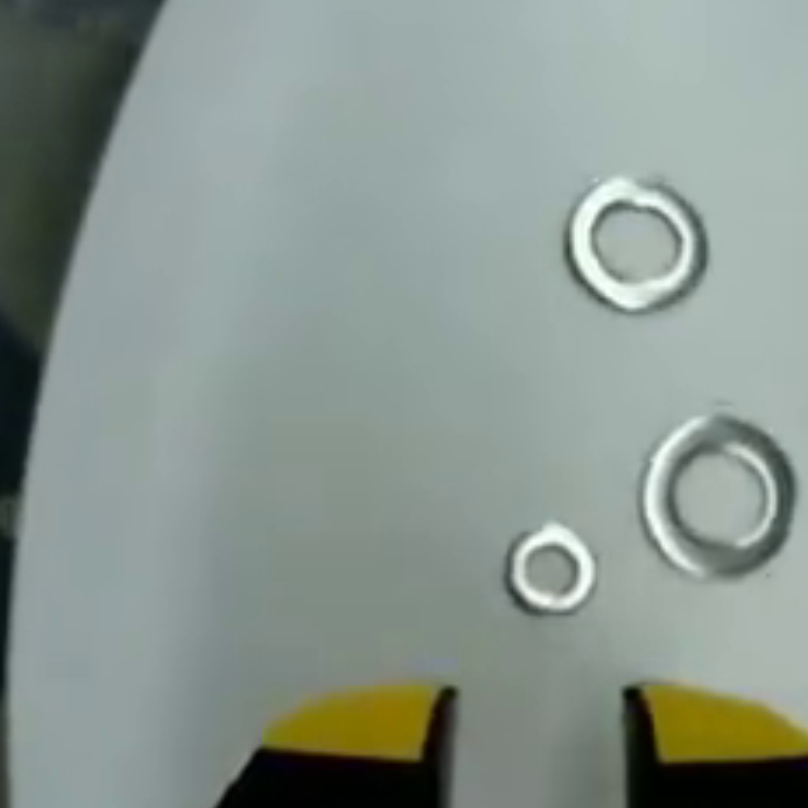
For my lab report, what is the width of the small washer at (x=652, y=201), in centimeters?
3.4 cm.
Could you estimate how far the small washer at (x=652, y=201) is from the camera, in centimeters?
18.3 cm.
